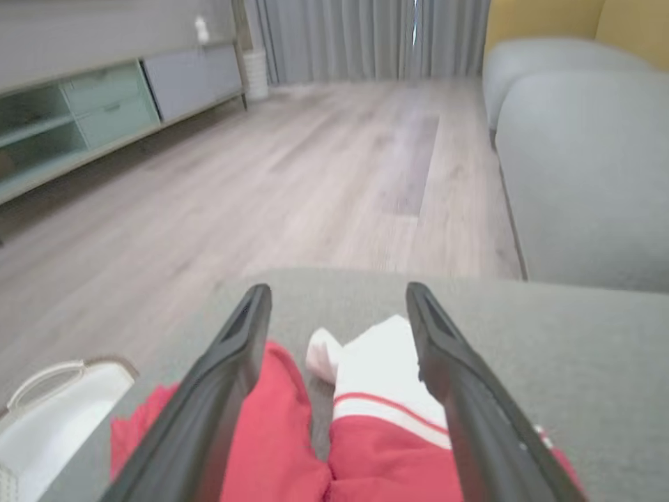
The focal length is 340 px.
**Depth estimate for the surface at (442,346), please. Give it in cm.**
Estimated at 8.0 cm.

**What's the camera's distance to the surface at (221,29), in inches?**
108.5 in, roughly.

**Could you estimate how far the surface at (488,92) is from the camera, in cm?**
Close to 174.4 cm.

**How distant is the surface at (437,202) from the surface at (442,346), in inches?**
Estimated: 47.4 in.

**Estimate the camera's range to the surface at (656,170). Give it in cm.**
Depth: 48.8 cm.

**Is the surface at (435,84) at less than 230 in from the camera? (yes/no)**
yes

